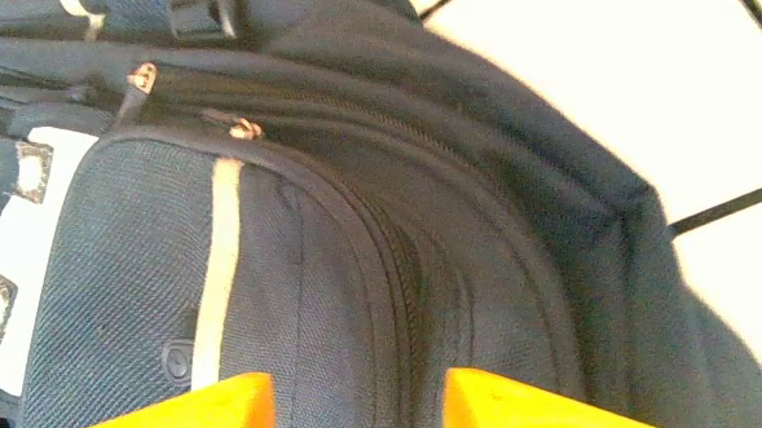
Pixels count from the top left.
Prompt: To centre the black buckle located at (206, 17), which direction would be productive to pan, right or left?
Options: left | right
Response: left

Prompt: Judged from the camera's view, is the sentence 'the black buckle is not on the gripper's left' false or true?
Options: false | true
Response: false

